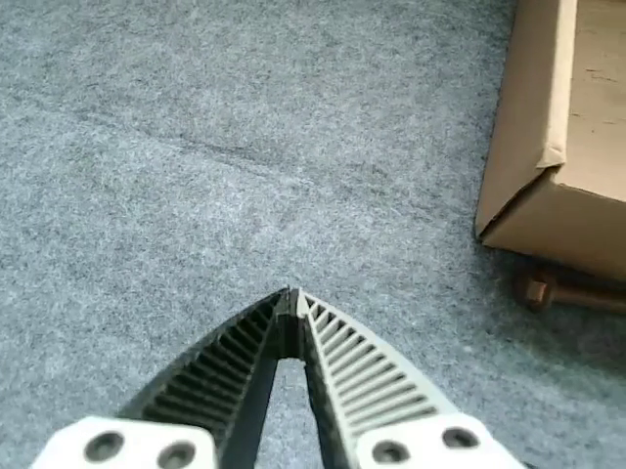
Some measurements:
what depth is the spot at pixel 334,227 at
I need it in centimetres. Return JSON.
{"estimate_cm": 17.5}

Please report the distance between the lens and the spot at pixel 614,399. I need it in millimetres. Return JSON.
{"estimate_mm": 161}

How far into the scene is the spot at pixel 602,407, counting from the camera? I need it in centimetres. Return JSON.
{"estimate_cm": 16.0}

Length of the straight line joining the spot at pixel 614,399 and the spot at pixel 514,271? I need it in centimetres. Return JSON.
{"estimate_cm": 5.7}

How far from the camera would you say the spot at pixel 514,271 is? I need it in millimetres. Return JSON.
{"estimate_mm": 171}

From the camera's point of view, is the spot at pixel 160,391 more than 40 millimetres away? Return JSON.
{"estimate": true}

